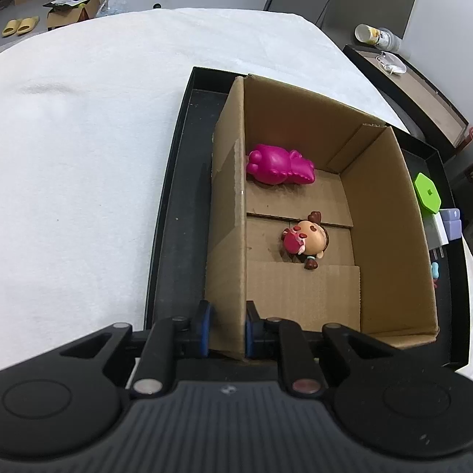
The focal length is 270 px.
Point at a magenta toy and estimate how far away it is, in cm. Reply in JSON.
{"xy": [279, 166], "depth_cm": 22.7}
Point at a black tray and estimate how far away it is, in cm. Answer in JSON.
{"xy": [176, 233], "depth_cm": 22.8}
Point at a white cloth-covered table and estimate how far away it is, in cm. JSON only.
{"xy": [48, 182], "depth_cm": 22.1}
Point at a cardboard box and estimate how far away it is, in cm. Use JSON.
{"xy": [387, 233], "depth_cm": 20.6}
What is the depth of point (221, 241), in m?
0.161
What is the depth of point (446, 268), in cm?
30.4
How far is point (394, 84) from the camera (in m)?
0.431
